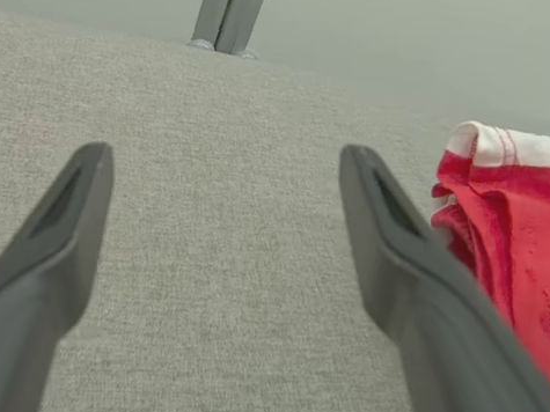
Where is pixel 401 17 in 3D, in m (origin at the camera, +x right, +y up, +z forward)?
(0.170, 0.254, 0.757)

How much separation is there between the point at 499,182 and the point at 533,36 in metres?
0.687

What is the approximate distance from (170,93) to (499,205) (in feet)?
0.629

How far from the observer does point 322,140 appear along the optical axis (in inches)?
13.76

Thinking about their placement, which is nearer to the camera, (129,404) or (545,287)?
(129,404)

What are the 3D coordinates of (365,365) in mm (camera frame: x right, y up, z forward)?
(34, -61, 233)

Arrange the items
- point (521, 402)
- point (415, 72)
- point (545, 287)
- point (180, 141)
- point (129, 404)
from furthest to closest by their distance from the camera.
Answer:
1. point (415, 72)
2. point (180, 141)
3. point (545, 287)
4. point (129, 404)
5. point (521, 402)

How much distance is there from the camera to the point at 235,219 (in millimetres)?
266

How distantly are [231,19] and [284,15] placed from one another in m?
0.070

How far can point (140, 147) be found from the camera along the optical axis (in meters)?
0.281

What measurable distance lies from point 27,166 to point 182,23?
488mm

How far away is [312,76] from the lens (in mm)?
431

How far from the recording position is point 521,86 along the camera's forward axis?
89.2 cm

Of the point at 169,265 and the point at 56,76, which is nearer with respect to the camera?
the point at 169,265

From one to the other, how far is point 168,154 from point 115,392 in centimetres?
13.0

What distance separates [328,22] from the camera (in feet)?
2.413

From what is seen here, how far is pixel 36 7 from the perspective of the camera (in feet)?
2.031

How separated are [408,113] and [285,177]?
16.7 centimetres

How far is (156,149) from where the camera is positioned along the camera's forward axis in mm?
284

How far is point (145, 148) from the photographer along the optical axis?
280 mm

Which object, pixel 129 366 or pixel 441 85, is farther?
pixel 441 85

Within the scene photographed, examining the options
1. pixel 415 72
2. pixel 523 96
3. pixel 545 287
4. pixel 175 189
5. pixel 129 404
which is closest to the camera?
pixel 129 404

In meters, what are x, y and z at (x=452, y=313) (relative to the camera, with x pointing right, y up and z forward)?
(0.022, -0.013, 0.076)
